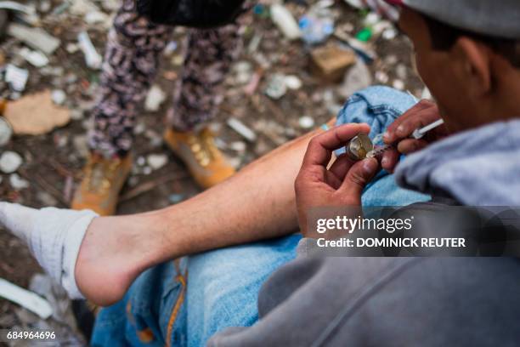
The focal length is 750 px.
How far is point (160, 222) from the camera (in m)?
1.398
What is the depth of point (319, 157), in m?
1.201
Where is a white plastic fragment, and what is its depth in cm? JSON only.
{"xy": [35, 37], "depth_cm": 199.7}
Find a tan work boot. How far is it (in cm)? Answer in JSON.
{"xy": [200, 156], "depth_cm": 189.8}
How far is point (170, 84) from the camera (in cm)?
206.9
